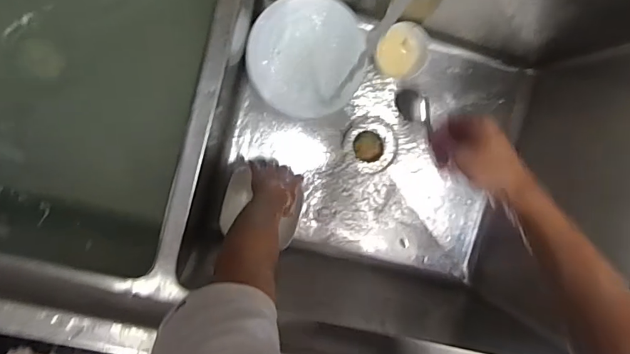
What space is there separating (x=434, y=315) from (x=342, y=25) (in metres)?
0.612

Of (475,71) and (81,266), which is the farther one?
(475,71)

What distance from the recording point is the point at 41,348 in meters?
1.301

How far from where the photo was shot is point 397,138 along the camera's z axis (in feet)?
3.017

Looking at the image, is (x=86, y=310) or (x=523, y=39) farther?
(x=523, y=39)

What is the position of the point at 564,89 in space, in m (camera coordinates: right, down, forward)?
(0.482, -0.170, 0.856)

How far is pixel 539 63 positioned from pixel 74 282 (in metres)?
0.918

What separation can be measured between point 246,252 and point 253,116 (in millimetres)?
458

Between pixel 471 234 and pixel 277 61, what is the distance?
1.826ft

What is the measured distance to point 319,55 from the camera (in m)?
0.833

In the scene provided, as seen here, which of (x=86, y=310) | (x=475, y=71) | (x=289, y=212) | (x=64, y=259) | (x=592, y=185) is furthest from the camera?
(x=475, y=71)

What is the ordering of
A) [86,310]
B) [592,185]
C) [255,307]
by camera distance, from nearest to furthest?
[255,307] → [86,310] → [592,185]

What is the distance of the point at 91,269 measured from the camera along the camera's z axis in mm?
645

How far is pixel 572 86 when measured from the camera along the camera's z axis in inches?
33.13

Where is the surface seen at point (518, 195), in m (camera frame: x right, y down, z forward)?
(0.205, 0.018, 0.443)

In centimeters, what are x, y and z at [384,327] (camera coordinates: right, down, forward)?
(14.7, 32.4, 91.9)

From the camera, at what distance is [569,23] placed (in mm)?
820

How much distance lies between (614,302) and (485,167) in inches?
6.52

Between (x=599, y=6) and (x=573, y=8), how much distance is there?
47 millimetres

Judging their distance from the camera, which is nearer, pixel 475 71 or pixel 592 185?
pixel 592 185

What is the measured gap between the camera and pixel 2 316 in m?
0.466

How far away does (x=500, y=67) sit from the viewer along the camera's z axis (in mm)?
902

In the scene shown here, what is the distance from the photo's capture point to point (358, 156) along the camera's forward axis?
2.992ft
